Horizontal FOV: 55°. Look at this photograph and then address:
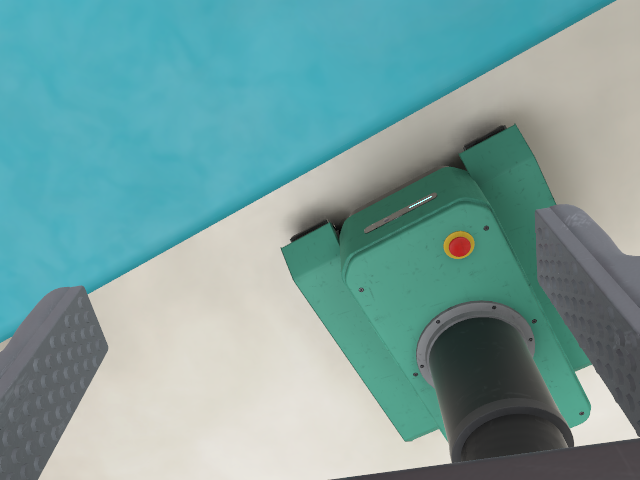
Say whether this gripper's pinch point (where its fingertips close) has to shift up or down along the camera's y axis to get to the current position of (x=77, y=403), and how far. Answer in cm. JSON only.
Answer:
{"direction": "down", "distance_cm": 2.7}

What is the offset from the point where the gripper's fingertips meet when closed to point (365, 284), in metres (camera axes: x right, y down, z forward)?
(0.075, 0.060, 0.821)

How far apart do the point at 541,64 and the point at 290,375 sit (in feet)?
2.652

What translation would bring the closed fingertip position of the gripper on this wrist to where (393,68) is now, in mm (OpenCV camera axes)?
(45, -111, 204)

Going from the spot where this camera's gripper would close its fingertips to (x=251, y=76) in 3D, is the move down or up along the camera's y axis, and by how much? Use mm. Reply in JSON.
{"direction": "up", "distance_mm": 107}

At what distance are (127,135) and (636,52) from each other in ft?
3.199

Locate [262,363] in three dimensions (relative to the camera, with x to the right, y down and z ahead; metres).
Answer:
(-0.126, 0.271, 1.337)

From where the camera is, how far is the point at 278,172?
0.385 m

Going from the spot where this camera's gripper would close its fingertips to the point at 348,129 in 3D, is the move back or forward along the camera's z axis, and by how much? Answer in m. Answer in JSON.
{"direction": "forward", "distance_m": 0.220}

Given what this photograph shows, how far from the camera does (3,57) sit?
1.165ft

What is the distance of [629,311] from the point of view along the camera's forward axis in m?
0.102

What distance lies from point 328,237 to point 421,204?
0.642 feet

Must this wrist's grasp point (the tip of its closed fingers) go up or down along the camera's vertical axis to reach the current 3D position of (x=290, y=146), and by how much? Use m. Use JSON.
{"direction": "up", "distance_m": 0.068}

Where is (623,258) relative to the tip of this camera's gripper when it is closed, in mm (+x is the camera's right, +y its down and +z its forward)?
(60, -7, -37)

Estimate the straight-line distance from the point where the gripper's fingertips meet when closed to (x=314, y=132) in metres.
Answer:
0.233

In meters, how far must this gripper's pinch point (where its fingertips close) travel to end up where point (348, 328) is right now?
1.001

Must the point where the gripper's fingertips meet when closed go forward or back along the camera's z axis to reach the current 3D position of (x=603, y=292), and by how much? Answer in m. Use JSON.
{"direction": "back", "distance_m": 0.044}

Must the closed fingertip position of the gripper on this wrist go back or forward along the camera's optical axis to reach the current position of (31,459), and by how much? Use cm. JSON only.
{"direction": "back", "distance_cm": 3.3}

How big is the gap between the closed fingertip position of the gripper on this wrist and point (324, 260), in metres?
0.930

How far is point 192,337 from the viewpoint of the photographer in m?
1.309
